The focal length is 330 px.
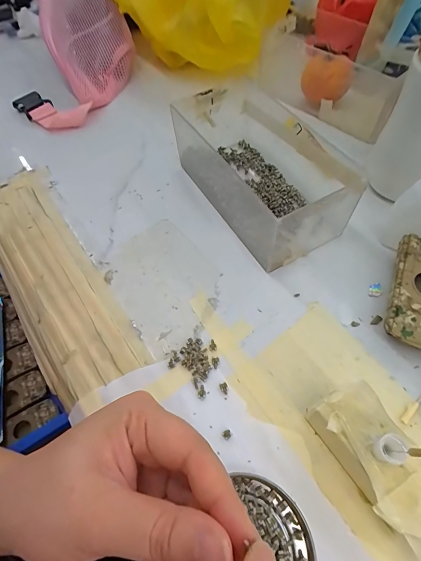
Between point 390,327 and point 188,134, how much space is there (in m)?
0.268

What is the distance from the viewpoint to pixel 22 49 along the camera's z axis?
0.594m

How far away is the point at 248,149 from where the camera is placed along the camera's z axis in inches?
14.82

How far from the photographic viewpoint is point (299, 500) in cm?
20.6

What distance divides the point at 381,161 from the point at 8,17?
2.221 ft

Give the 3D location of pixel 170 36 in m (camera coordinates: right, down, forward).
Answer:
(-0.052, -0.317, 0.434)

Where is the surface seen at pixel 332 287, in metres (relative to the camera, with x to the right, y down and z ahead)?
(0.105, 0.006, 0.288)

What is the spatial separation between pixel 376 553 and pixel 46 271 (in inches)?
12.21

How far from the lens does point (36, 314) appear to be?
0.280 m

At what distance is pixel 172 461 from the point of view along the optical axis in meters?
0.149

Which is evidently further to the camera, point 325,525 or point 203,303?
point 203,303

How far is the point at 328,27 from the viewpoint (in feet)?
1.515

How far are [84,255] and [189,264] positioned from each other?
0.100m

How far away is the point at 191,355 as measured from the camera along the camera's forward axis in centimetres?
25.4

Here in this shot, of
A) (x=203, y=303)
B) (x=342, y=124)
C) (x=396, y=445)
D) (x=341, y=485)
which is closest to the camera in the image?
(x=396, y=445)

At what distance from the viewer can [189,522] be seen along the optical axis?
128 millimetres

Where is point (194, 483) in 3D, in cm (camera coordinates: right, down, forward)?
(-0.7, 8.6, 14.2)

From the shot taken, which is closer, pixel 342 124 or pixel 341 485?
pixel 341 485

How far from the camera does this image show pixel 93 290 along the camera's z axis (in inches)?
11.33

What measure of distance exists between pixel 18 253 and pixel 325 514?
0.323 meters

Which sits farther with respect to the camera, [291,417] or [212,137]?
[212,137]

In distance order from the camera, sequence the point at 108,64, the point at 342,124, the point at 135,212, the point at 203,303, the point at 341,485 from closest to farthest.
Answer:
the point at 341,485 < the point at 203,303 < the point at 135,212 < the point at 342,124 < the point at 108,64

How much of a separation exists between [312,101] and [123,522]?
1.500ft
